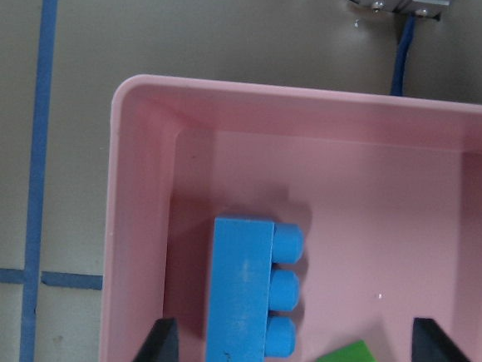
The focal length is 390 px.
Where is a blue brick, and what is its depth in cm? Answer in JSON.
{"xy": [248, 288], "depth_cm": 26.5}
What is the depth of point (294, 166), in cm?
31.6
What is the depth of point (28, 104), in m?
0.30
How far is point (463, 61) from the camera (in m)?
0.32
